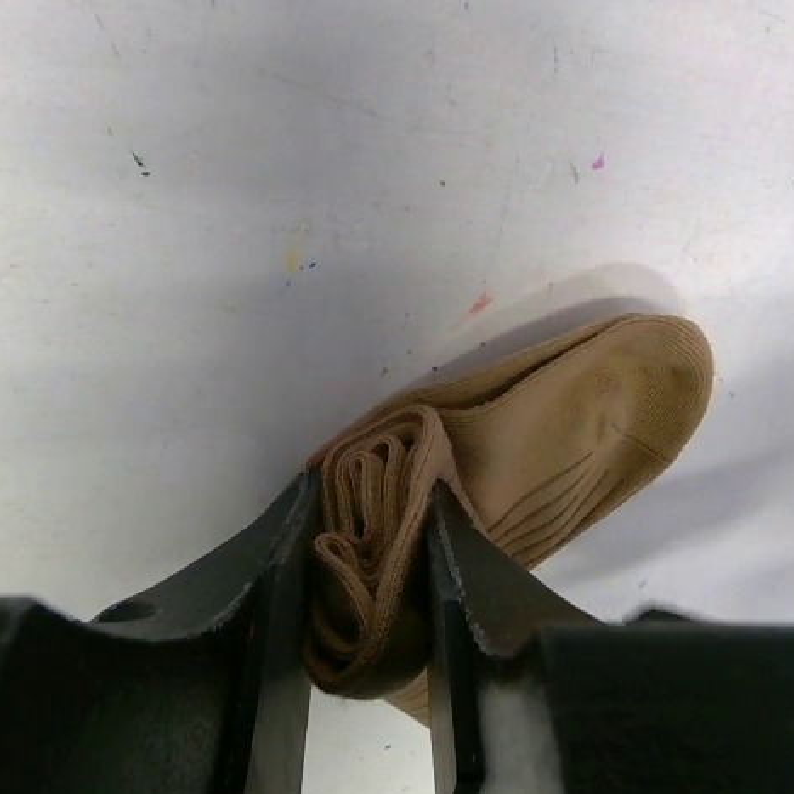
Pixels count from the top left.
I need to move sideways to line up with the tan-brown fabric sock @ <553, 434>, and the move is 2 inches to the right.
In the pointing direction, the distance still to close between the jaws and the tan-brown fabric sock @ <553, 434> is 1 inch.
